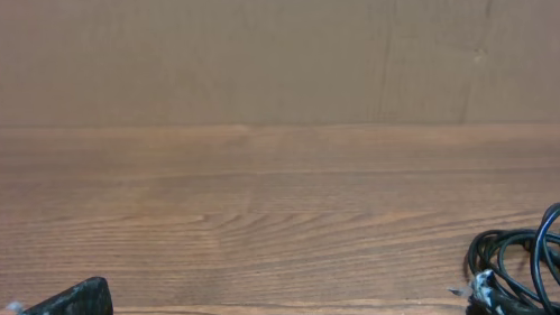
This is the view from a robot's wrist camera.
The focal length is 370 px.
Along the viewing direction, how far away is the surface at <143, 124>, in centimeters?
62.9 centimeters

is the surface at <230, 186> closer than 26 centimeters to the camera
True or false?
false

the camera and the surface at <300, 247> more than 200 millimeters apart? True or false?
true

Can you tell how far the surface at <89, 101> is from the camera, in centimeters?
61.2 centimeters

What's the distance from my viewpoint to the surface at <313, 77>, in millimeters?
590 millimeters

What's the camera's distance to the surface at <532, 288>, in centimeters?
29.7 centimeters

